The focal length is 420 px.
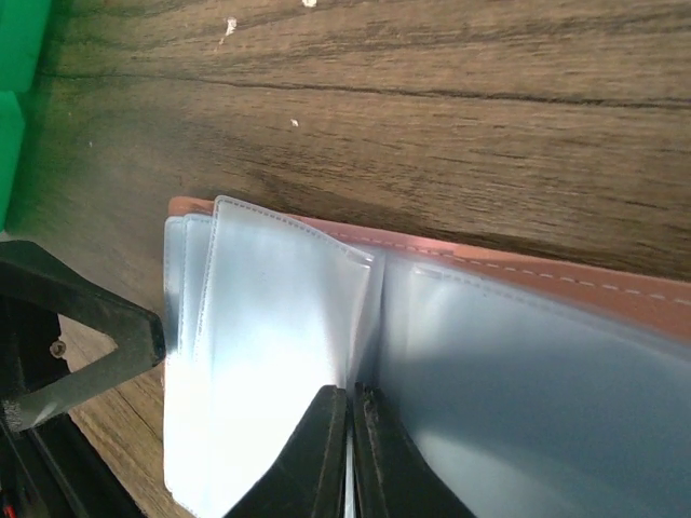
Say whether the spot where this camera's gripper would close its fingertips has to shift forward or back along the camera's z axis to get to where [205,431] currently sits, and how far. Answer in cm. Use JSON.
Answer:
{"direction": "forward", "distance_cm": 3.3}

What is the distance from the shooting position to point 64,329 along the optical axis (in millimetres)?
232

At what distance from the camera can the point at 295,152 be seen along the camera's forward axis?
0.365ft

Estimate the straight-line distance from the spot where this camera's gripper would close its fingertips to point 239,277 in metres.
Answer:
0.04

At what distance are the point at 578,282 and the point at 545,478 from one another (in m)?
0.03

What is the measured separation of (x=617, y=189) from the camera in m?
0.07

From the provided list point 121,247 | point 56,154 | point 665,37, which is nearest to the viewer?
point 665,37

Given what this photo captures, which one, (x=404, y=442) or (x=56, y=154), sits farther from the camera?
(x=56, y=154)

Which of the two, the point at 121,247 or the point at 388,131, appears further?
the point at 121,247

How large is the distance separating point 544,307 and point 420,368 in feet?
0.09

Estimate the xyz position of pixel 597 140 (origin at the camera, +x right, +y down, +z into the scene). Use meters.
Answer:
(0.041, -0.019, 0.068)

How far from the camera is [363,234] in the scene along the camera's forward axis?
0.10 m

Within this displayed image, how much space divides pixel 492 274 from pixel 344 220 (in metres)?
0.04

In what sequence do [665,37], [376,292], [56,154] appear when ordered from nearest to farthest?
1. [665,37]
2. [376,292]
3. [56,154]

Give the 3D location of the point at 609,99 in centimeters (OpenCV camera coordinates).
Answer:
(4.2, -2.5, 6.6)

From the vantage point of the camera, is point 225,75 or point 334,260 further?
point 225,75

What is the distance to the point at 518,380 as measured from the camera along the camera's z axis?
0.07m

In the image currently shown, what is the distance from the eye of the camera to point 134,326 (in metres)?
0.12

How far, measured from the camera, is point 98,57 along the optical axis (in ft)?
0.61

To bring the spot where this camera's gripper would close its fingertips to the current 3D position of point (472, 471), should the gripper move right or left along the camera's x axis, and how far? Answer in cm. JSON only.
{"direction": "right", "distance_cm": 2.2}

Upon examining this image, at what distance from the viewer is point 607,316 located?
6.4 cm

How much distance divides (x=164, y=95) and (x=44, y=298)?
0.262ft

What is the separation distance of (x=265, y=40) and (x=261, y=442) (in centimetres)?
11.0

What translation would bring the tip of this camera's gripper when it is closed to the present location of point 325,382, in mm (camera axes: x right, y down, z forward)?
(-6, -6, 2)

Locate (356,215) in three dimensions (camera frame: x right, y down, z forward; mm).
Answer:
(3, -10, 99)

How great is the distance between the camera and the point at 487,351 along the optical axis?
2.94 inches
